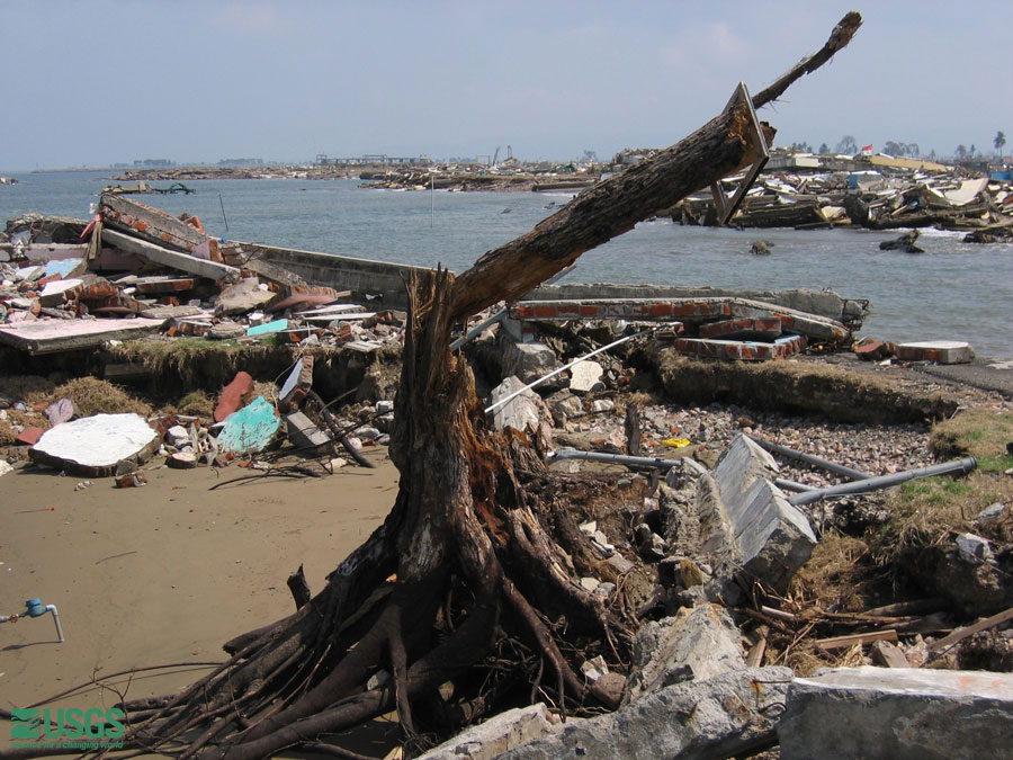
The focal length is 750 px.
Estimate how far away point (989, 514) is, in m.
4.090
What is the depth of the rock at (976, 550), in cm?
383.0
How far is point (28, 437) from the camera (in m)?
8.422
